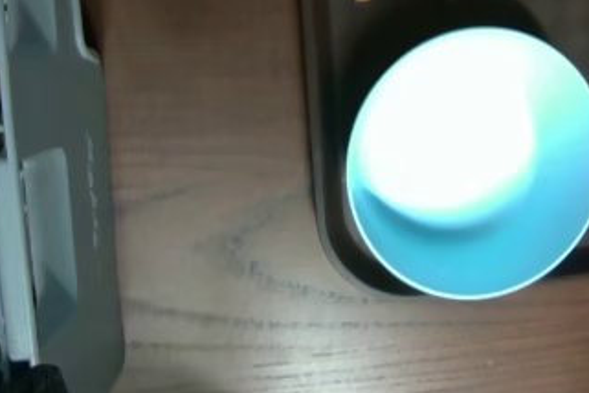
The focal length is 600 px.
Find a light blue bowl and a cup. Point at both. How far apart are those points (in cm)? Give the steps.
Light blue bowl: at (470, 259), depth ~ 29.0 cm
Cup: at (477, 136), depth ~ 30.1 cm
Difference in the image plane ~ 6.1 cm
Depth difference = 30.1 - 29.0 = 1.1 cm
Straight-line distance = sqrt(difference in the image plane**2 + depth difference**2) = sqrt(6.1**2 + 1.1**2) = 6.2 cm
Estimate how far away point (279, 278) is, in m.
0.304
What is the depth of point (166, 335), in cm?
30.1
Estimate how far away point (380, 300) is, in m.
0.315
